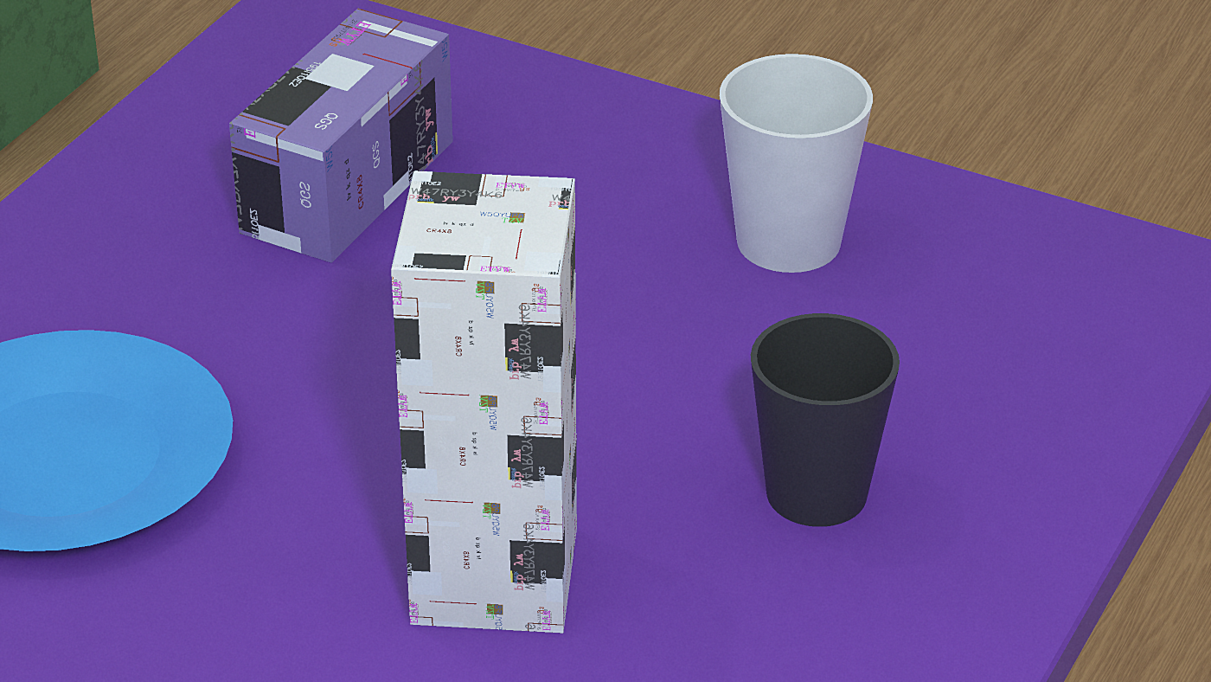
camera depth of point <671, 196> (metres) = 1.62
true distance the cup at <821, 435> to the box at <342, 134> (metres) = 0.34
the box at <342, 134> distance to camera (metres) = 1.54
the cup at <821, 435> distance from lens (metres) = 1.36
